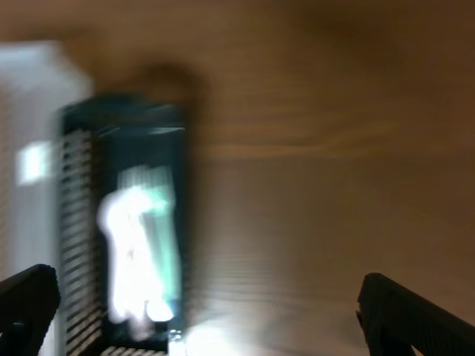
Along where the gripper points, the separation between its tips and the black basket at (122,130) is 30.6cm.
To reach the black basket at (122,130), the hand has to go left.
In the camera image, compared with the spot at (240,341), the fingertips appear higher.
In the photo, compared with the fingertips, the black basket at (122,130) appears higher.
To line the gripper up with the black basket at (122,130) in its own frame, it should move 10.4cm left and 3.9cm down.
